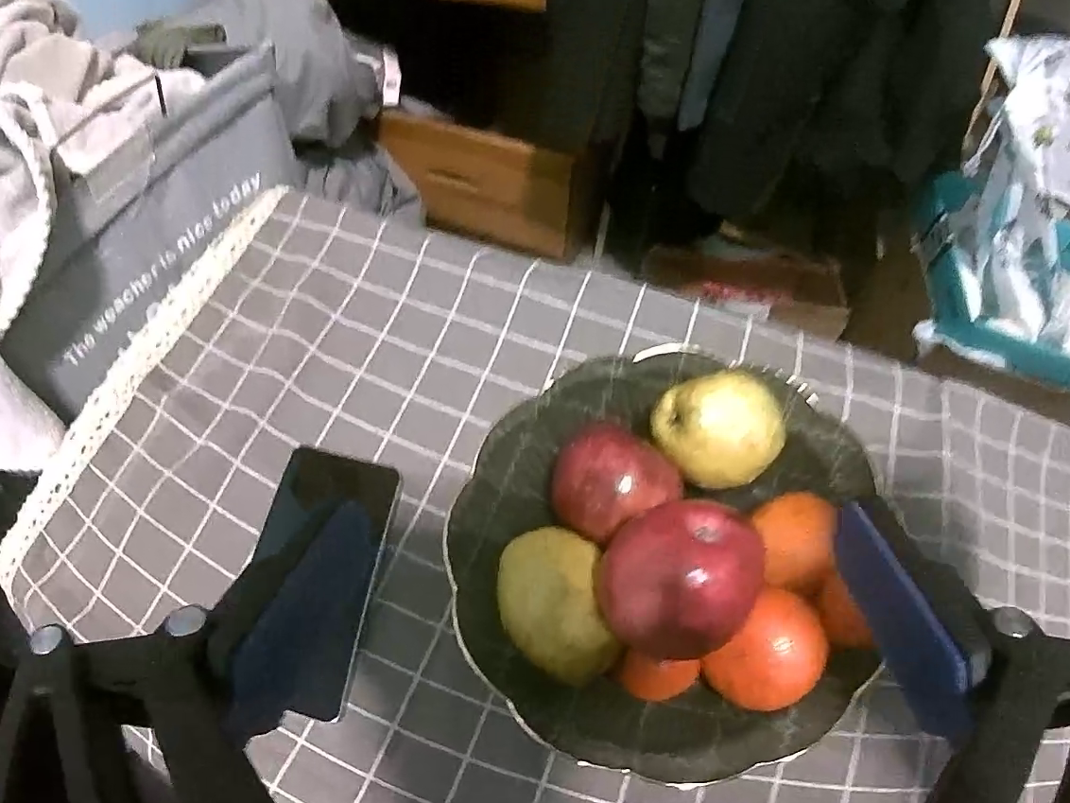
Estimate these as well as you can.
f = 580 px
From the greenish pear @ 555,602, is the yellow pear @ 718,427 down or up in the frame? up
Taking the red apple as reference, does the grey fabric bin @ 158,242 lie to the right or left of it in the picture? left
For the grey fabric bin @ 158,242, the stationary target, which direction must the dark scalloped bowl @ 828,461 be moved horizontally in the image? left
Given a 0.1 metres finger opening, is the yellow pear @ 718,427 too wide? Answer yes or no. no
